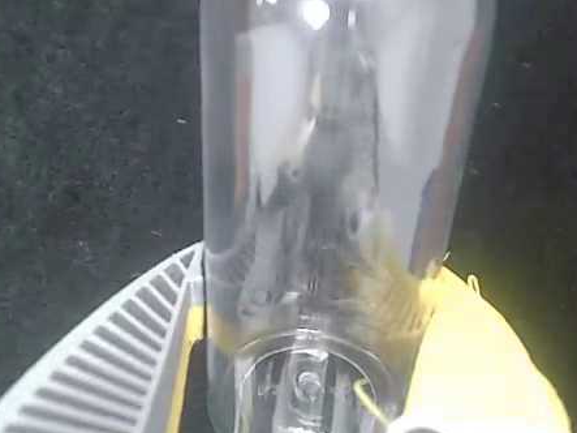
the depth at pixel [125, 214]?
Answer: roughly 16.3 cm
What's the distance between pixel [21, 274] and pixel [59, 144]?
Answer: roughly 3.8 cm
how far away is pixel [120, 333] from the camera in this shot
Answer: roughly 10.3 cm
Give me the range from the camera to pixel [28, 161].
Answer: roughly 15.8 cm
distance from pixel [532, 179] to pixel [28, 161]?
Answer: roughly 14.0 cm
